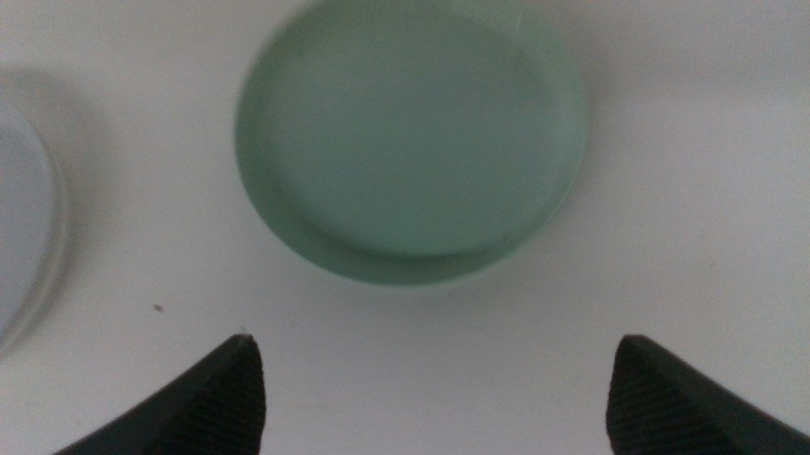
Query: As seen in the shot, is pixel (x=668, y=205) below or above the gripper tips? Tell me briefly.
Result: Pixel (x=668, y=205) appears above the gripper tips in the shot.
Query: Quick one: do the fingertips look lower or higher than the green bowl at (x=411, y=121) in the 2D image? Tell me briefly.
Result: In the 2D image, the fingertips appear lower than the green bowl at (x=411, y=121).
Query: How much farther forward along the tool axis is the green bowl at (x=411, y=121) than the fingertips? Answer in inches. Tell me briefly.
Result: Roughly 9 inches.
